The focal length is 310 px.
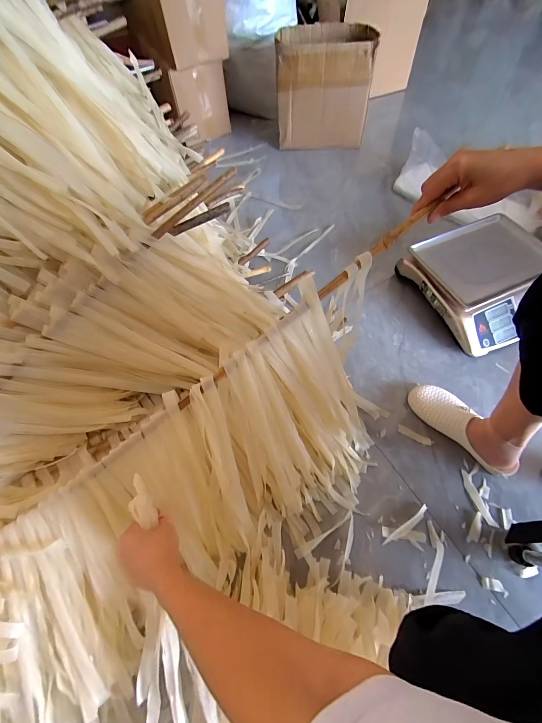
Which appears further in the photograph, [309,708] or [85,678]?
[85,678]

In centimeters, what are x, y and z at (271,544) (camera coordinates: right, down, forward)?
(0.2, 32.9, 54.9)

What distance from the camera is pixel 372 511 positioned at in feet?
1.973

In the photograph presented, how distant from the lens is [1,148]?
1.539 feet

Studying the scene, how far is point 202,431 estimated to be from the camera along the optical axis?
45.8 cm

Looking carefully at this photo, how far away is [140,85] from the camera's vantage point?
69.4 centimetres

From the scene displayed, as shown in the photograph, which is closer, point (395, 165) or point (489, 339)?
point (489, 339)

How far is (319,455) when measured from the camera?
24.55 inches

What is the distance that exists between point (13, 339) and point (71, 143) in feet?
1.086

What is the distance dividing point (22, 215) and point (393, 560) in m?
0.863

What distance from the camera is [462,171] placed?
1.167 feet

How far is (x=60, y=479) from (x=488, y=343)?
95.2cm

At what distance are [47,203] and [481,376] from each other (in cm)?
94.0

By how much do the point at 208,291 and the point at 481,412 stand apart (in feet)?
2.148

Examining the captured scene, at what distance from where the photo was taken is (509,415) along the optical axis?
545mm

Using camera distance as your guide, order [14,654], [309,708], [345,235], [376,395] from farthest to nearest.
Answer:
1. [345,235]
2. [376,395]
3. [14,654]
4. [309,708]

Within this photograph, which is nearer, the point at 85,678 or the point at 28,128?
the point at 85,678

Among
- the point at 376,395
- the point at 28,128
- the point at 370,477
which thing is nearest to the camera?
the point at 28,128

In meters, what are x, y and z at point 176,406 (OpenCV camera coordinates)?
(-0.136, 0.065, 0.445)

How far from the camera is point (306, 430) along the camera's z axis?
61.3 centimetres

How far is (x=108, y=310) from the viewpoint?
0.543 meters

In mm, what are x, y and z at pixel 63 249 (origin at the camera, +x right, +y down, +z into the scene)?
(-339, -184, 515)

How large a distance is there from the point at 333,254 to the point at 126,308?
66.3 cm
